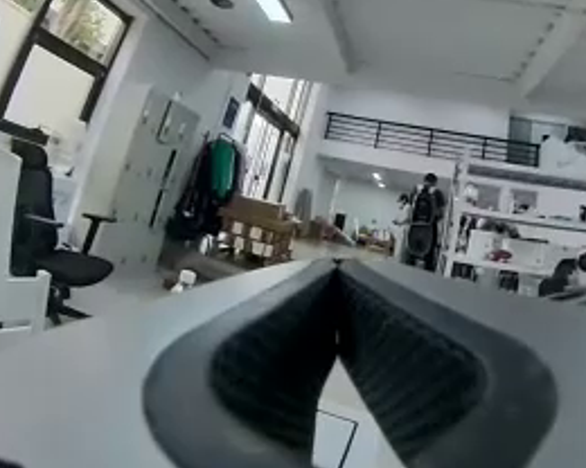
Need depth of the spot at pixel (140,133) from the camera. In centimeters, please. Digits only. 299.1
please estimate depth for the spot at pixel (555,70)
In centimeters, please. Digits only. 245.0
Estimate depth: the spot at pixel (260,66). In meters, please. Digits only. 3.823
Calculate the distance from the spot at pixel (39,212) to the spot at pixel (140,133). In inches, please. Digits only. 49.8
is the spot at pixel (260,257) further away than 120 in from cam Yes.
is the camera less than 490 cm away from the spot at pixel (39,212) Yes.
